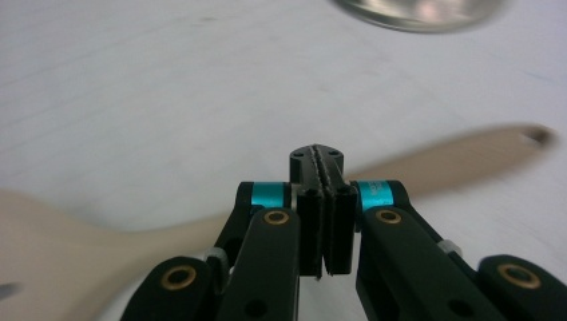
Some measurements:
- Depth ordering question: the point at (x=316, y=31) in front of the spatula at (x=462, y=161) relative to the camera?
1: No
2: Yes
- 1
- What's the distance to the point at (x=421, y=131) from the camera position?
1: 152 millimetres
2: 248 millimetres
- 1
- So how far away from us is the point at (x=195, y=142) in this picture?
1: 155 millimetres
2: 98 millimetres
- 1
